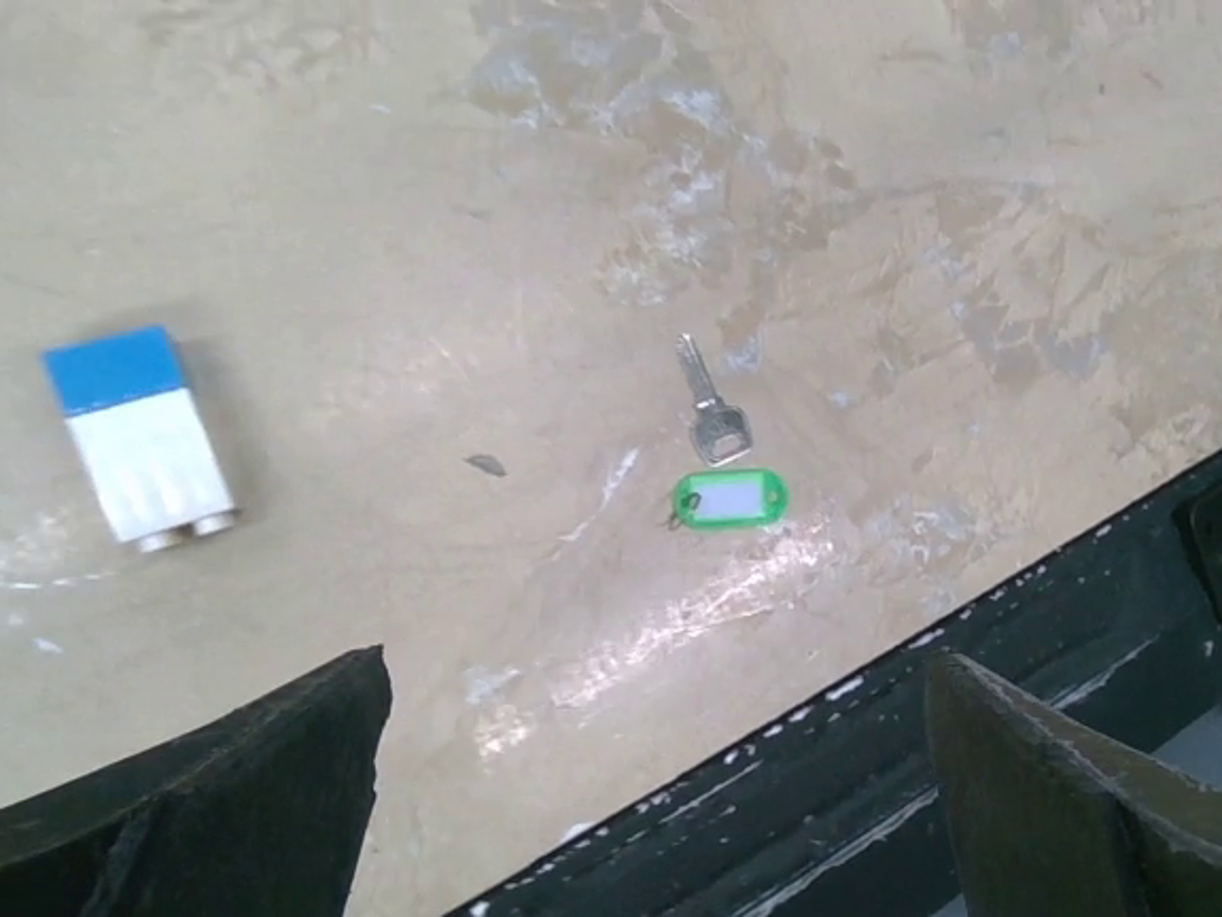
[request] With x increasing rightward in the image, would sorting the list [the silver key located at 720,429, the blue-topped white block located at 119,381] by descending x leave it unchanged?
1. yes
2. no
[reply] 1.
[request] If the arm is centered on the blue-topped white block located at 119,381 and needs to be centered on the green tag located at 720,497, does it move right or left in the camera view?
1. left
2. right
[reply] 2.
